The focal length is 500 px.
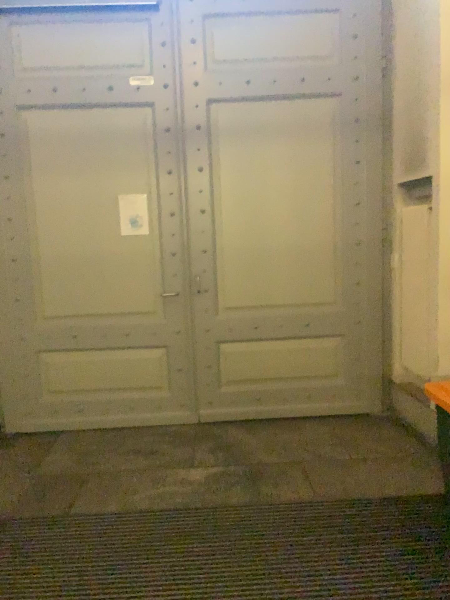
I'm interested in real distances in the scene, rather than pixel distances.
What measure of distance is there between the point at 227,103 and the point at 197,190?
68 centimetres

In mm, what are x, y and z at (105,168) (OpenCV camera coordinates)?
(-890, -936, 3775)

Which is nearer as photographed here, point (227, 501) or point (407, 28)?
point (227, 501)

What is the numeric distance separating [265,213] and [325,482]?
197 centimetres

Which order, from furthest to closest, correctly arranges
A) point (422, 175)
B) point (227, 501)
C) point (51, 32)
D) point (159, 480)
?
point (51, 32), point (422, 175), point (159, 480), point (227, 501)

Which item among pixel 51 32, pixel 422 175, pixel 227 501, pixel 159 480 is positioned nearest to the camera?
pixel 227 501

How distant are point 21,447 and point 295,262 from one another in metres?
2.45

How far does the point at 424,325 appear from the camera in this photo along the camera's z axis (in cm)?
351

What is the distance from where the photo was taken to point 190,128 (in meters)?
3.74

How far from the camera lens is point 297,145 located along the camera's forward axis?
3795 millimetres

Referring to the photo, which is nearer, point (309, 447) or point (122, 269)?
point (309, 447)

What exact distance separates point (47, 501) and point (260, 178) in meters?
2.61

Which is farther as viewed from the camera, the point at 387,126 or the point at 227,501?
the point at 387,126

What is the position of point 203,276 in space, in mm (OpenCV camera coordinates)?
(-155, -130, 3887)

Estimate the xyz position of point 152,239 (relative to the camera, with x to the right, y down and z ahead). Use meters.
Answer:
(-0.55, -0.42, 3.84)

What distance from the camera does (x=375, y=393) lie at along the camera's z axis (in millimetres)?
4008

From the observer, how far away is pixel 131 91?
12.1 ft

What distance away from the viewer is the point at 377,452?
331 centimetres

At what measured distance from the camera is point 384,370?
13.1ft

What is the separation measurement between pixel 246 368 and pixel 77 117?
2.29 metres

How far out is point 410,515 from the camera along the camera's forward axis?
2602 millimetres

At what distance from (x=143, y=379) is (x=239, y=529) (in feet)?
5.53

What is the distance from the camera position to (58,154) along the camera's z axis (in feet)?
12.3
